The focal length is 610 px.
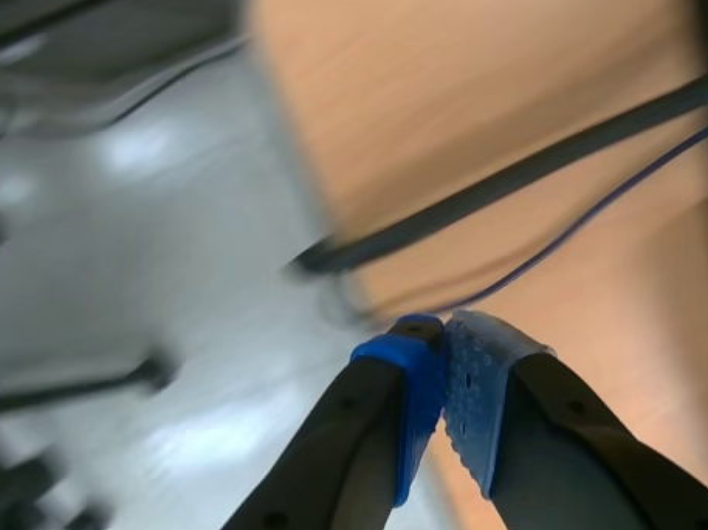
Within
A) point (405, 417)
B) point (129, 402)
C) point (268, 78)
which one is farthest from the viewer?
point (129, 402)

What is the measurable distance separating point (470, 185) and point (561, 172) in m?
0.06

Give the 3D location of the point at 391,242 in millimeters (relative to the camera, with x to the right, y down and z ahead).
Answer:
(22, -13, 360)

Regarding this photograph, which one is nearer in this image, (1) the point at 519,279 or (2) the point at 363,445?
(2) the point at 363,445

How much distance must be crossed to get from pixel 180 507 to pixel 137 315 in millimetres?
432

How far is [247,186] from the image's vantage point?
111.4 centimetres

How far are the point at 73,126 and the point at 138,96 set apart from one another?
4.96 inches

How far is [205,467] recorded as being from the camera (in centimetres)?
125.0

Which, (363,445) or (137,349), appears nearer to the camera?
(363,445)

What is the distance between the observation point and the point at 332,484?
72mm

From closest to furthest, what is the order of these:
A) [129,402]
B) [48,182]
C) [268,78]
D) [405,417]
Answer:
[405,417], [268,78], [48,182], [129,402]

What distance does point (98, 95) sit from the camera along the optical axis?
1.08 meters

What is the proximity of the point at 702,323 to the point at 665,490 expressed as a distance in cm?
38.9

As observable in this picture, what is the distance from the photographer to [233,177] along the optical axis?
1111mm

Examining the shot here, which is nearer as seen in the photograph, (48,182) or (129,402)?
(48,182)

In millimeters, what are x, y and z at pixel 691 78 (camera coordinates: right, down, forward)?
(202, -112, 361)

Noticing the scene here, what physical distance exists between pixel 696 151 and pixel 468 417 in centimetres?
33.2

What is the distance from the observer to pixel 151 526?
1.28 metres

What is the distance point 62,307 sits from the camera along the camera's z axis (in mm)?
1173

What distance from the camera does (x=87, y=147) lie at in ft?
3.62

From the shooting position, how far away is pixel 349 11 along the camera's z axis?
0.36m

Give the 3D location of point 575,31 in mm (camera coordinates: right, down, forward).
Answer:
(129, -135, 358)

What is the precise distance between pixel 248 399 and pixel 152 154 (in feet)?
1.62
